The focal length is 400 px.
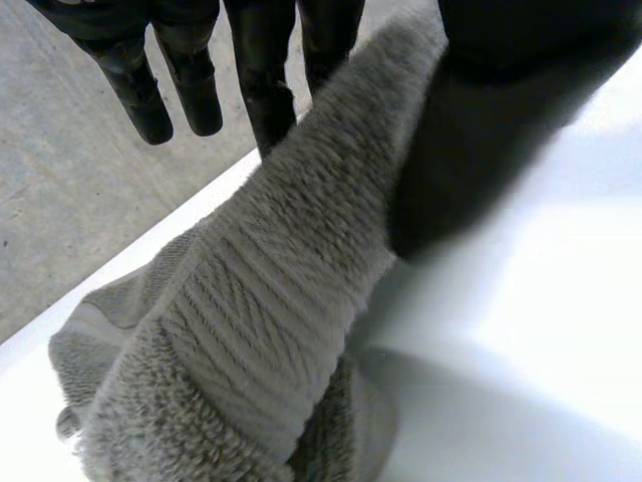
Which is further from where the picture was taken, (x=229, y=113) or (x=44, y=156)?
(x=229, y=113)

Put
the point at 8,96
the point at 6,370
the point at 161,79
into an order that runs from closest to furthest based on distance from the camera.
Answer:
the point at 6,370 → the point at 8,96 → the point at 161,79

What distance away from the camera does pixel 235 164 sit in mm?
725

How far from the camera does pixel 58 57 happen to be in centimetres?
54.7

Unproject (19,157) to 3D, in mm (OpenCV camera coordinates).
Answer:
(-406, -117, 524)

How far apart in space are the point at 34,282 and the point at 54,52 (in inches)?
12.65

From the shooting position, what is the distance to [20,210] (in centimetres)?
52.7

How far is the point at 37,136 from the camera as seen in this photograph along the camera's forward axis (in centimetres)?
53.6

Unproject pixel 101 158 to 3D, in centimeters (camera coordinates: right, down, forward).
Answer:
(-33.1, -13.0, 58.8)

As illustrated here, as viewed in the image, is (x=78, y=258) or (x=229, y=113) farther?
(x=229, y=113)

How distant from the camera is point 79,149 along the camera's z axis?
56.9 cm

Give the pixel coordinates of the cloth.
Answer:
(252, 332)

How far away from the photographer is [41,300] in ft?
1.790

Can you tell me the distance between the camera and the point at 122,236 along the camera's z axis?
611mm

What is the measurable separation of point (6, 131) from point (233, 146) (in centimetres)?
33.1

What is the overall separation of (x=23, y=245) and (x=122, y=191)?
15.0 cm

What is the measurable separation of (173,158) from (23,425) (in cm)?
45.6

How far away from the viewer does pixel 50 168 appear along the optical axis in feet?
1.793
